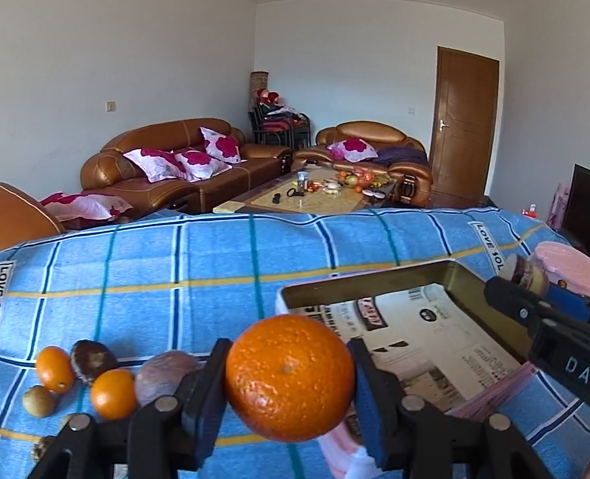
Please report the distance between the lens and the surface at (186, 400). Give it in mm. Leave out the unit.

72

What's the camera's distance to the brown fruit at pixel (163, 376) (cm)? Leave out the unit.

15

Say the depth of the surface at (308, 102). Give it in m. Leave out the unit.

3.98

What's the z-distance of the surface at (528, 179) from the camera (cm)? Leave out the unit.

251

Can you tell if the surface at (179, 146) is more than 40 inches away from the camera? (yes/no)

yes

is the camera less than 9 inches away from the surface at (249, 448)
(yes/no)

yes

